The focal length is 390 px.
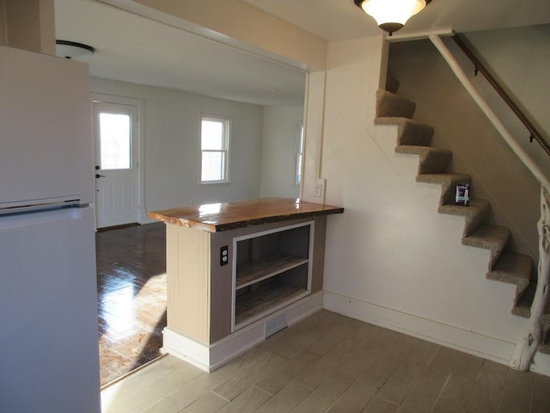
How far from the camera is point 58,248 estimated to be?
1316 millimetres

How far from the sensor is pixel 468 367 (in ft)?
8.11

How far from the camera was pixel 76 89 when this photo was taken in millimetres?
1310

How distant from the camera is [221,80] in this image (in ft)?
17.3

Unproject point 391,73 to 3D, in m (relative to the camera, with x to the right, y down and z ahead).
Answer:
(1.07, -1.22, 3.58)

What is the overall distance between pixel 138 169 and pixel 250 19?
4384mm

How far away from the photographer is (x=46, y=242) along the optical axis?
4.20ft

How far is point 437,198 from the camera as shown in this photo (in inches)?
107

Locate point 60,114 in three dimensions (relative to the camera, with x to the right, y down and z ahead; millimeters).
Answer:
(-703, -300, 1272)

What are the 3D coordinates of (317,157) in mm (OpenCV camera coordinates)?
(353, -410, 3225)

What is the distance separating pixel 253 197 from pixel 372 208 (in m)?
5.72

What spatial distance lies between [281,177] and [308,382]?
6315mm

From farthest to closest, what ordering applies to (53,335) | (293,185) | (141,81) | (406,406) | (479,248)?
(293,185) > (141,81) > (479,248) > (406,406) > (53,335)

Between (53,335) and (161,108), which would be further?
(161,108)

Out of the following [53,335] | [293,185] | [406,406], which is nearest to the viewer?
[53,335]

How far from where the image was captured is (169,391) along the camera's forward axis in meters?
2.12

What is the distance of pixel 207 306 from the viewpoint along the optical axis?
2.27 metres

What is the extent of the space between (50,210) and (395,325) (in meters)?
2.52

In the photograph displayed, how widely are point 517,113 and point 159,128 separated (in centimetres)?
521

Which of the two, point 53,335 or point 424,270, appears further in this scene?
point 424,270

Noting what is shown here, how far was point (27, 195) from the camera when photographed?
1.20 meters

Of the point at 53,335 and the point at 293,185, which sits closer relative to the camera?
the point at 53,335

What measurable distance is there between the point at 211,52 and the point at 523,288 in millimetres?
3183
